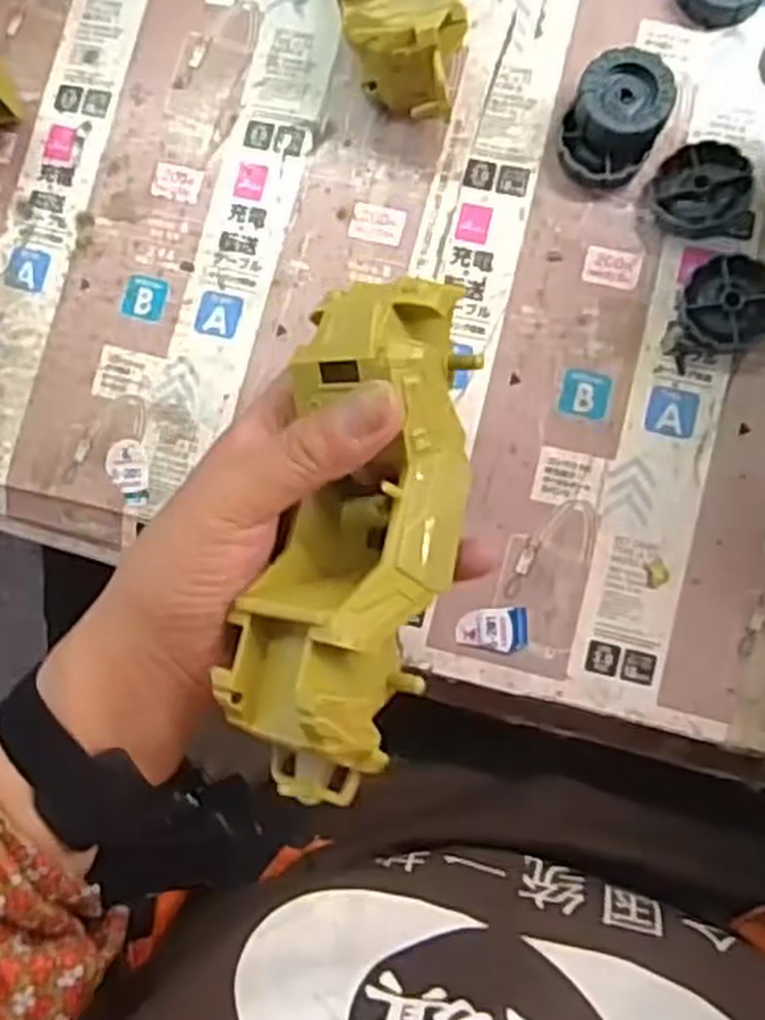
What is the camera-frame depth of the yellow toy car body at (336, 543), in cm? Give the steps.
Edges: (419, 278), (290, 798)
Actual span across the line of sight ≈ 18.0 cm
Apparent span = √((419 - 290)² + (798 - 278)²) = 536 px
Focal length ≈ 900 px
Depth = focal length · actual span / apparent span = 900 · 18.0 / 536 = 30.2 cm
